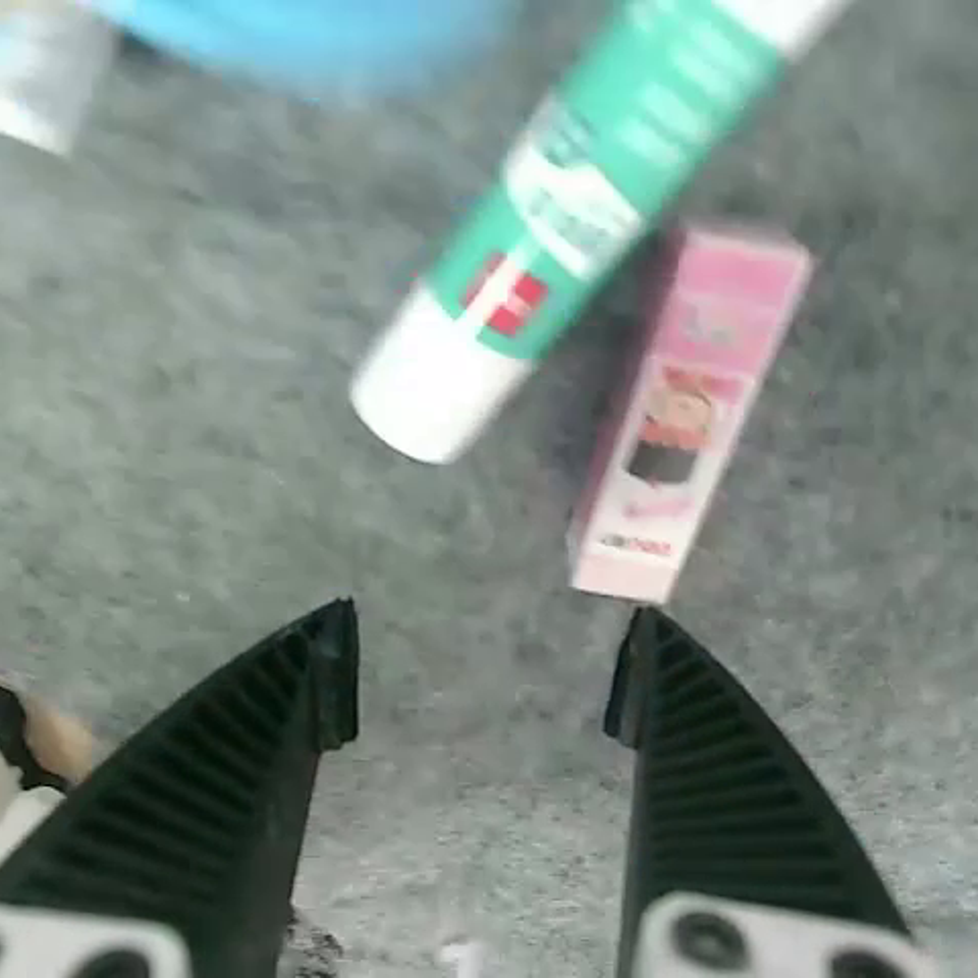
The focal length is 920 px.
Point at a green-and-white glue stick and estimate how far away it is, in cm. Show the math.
Pixel: (581, 186)
Edge pixels: (517, 138), (640, 242)
Apparent size = √((640 − 517)² + (242 − 138)²) = 161 px
True size ≈ 2.1 cm
Depth = focal length × true size ÷ apparent size = 920 × 2.1 ÷ 161 = 12.0 cm
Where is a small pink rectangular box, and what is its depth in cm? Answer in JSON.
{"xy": [689, 408], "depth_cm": 13.3}
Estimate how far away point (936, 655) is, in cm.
16.9
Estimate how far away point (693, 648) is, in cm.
11.8
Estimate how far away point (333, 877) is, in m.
0.224
